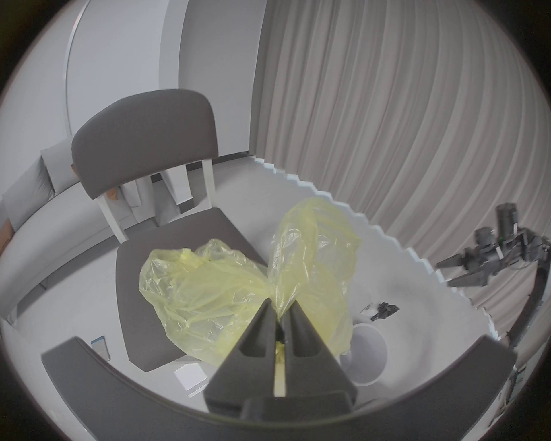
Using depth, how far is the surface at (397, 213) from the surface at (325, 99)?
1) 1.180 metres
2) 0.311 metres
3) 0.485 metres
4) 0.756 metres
1)

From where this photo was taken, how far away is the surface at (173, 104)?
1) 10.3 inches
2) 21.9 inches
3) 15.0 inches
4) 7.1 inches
1)

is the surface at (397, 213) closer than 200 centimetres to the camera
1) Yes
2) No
1)

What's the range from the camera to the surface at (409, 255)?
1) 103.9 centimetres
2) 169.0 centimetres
1)

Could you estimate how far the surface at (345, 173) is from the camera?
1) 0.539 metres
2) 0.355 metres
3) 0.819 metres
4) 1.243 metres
4)

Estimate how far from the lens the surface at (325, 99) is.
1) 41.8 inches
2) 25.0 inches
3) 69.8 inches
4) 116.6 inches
1)

